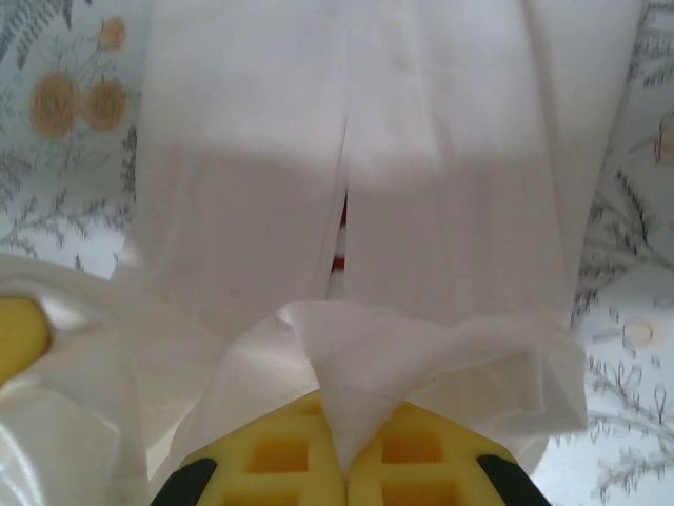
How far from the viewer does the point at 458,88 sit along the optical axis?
6.44 inches

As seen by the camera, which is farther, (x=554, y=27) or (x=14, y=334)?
(x=554, y=27)

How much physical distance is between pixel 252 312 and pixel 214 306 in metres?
0.020

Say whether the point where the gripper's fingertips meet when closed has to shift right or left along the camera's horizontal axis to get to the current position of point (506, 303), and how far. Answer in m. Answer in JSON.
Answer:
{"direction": "right", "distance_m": 0.061}

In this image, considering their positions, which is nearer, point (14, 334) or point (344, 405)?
point (344, 405)

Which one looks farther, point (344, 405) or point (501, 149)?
point (501, 149)

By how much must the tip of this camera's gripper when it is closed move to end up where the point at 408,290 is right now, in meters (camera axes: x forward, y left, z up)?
(0.074, -0.026, 0.020)

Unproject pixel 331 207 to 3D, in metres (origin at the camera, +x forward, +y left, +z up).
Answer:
(0.183, 0.004, 0.020)

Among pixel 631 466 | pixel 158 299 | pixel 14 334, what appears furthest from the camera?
pixel 158 299

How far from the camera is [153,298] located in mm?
207

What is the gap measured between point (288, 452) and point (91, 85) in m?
0.246

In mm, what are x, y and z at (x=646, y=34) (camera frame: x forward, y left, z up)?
(145, -109, 78)

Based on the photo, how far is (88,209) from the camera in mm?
232

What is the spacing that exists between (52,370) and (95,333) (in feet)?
0.050

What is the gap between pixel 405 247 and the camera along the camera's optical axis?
169 mm

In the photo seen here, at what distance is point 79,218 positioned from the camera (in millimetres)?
235

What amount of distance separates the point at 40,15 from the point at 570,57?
291 millimetres

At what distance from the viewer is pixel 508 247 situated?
155 millimetres

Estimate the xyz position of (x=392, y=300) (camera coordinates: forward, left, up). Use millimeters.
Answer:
(169, -21, -20)

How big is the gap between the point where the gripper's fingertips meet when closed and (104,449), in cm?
6.1

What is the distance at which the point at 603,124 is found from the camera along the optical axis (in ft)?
0.491

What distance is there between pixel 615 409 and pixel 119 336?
0.170 m

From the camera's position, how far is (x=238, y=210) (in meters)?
0.198

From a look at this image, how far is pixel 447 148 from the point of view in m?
0.163

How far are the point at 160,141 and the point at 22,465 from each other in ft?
0.556

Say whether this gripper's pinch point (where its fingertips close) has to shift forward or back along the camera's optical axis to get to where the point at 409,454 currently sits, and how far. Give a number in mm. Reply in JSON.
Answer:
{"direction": "back", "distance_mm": 21}

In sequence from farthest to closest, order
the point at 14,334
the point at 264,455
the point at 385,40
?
the point at 385,40 → the point at 14,334 → the point at 264,455
